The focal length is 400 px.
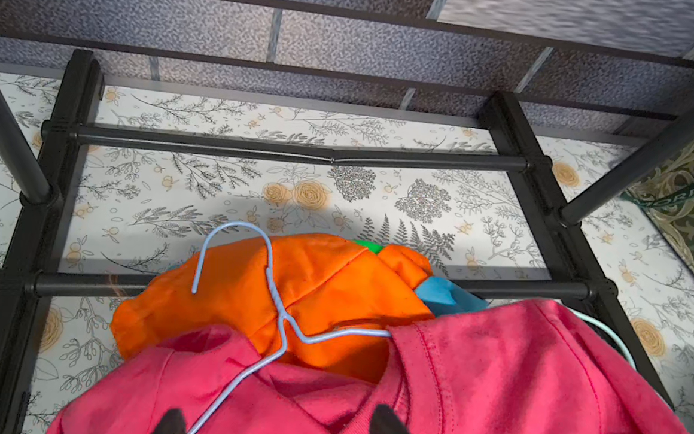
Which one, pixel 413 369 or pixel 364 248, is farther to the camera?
pixel 364 248

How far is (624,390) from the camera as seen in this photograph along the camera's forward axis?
285mm

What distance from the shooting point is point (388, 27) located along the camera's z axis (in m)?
0.502

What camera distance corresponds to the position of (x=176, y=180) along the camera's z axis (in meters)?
0.417

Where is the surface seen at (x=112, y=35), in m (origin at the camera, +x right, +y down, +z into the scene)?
(-0.288, -0.209, 0.441)

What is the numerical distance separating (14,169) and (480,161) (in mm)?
501

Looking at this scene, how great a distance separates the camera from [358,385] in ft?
0.858

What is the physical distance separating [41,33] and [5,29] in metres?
0.041

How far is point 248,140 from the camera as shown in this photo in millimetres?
475

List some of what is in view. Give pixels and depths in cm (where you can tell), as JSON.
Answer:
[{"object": "pink t-shirt", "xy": [500, 429], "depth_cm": 26.5}, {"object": "pale blue wire hanger", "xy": [276, 297]}]

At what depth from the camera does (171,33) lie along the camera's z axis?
454 millimetres

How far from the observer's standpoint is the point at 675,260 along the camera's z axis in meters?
0.583

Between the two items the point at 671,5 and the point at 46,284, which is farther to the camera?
the point at 671,5

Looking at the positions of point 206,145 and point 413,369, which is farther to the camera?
point 206,145

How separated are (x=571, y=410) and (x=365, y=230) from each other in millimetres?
236

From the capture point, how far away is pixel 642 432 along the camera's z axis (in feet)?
0.910

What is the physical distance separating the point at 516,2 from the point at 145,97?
0.456 m

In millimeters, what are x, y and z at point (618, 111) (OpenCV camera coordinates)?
(397, -152, 688)
